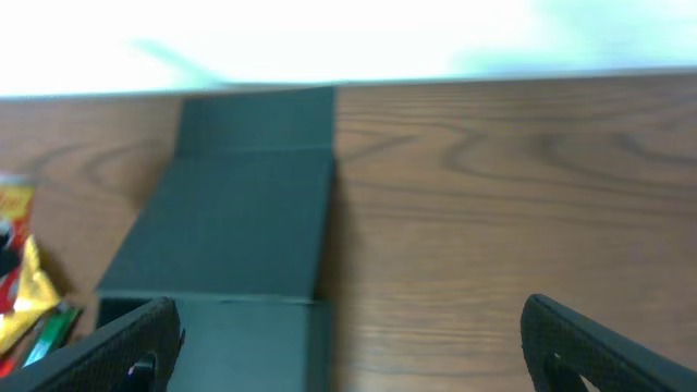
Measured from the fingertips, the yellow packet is 448 mm away.
